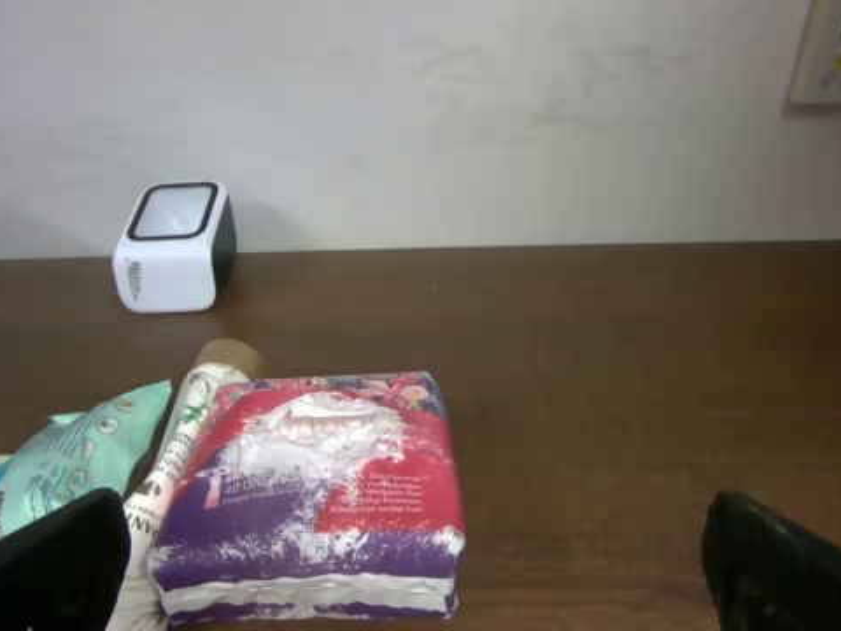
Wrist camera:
| sideways offset of the green wipes pouch located at column 79, row 456 from fingertips (metres; count right as positive) | -0.17 |
| the green wipes pouch located at column 79, row 456 ahead of fingertips along the tool axis (metres) | 0.16 |
